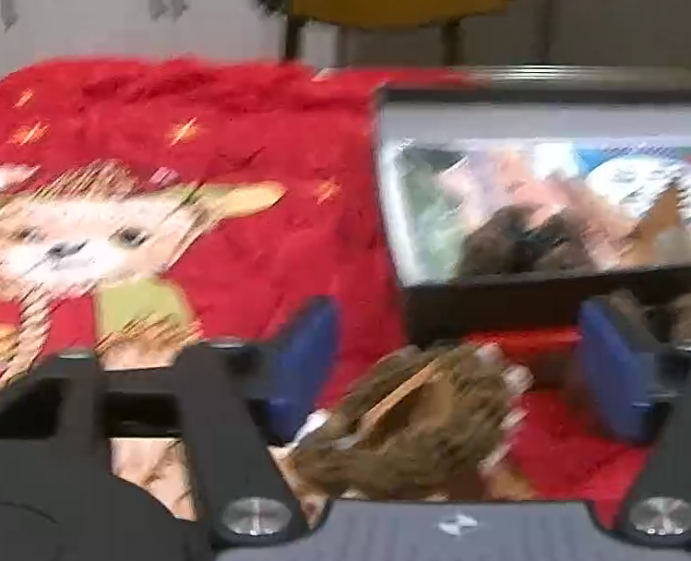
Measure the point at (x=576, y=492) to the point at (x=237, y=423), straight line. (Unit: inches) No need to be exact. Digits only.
6
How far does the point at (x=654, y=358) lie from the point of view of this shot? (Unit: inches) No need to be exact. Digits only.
4
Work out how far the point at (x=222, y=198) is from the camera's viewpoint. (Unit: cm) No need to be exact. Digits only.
39
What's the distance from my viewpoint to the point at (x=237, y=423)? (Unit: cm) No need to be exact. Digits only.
8
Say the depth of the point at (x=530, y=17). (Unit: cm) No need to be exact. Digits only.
142
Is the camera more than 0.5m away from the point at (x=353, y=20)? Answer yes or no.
Yes
